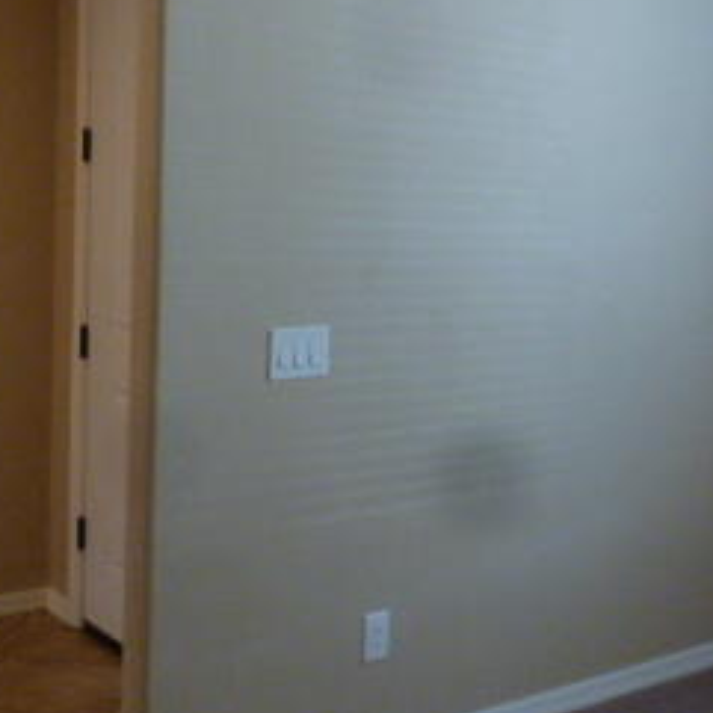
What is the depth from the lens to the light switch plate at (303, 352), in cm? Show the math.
Opposite edges: (267, 352), (331, 353)
Actual size parallel to the image plane ≈ 15.6 cm
Size in the image = sqrt((331 - 267)^2 + (353 - 352)^2) = 64 px
Focal length ≈ 1310 px
Distance from the camera = focal length * actual size / size in the image = 1310 * 15.6 / 64 = 319.3 cm
